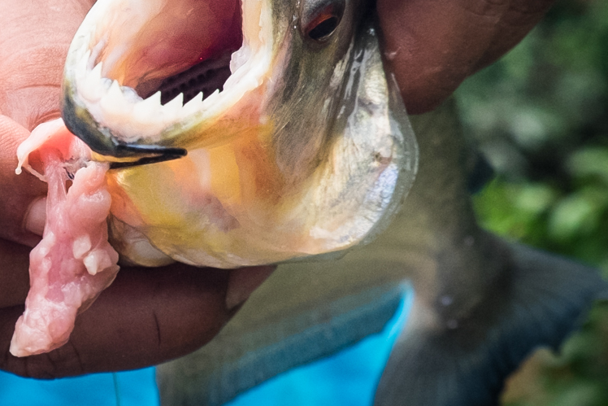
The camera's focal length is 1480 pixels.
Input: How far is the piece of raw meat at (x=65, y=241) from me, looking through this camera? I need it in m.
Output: 0.317
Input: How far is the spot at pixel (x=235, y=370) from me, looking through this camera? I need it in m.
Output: 0.446
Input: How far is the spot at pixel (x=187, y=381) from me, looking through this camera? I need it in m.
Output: 0.435
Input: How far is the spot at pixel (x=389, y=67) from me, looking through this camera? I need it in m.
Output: 0.374
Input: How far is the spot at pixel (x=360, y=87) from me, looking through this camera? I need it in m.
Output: 0.367
